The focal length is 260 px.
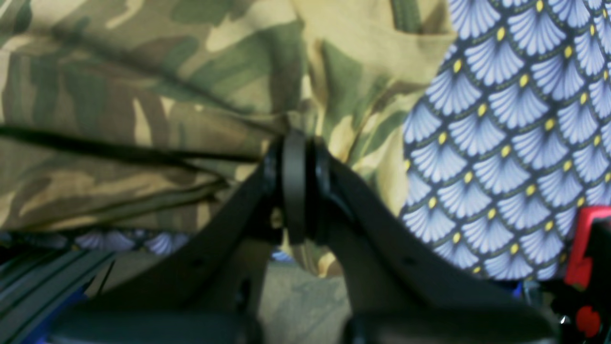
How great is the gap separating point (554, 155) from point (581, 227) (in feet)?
0.175

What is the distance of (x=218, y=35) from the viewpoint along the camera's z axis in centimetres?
12.3

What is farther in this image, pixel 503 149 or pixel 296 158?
pixel 503 149

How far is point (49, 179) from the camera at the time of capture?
0.143 meters

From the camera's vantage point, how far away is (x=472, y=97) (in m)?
0.143

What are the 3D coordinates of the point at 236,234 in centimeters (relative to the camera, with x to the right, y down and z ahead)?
(-1.8, 1.6, 6.6)

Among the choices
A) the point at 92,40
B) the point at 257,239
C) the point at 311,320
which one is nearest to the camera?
the point at 257,239

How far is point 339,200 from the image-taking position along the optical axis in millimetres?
84

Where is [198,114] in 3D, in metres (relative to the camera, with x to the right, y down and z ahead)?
(-0.052, -0.028, 0.126)

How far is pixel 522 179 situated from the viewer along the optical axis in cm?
15.4

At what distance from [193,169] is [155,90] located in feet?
0.139

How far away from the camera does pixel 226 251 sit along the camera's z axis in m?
0.061

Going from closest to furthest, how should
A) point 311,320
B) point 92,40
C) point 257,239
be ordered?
point 257,239
point 92,40
point 311,320

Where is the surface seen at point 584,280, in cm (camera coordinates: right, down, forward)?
(18.2, 7.1, 16.8)

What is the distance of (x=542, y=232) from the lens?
0.536 feet

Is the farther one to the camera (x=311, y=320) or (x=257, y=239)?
(x=311, y=320)

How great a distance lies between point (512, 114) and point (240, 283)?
0.543ft

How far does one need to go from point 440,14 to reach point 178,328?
0.165 m

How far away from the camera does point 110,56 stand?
12.4 cm

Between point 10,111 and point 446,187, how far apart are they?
0.233m

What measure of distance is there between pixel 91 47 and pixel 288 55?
0.093 meters

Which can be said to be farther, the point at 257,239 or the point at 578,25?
the point at 578,25

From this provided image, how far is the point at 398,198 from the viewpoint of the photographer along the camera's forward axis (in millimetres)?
152
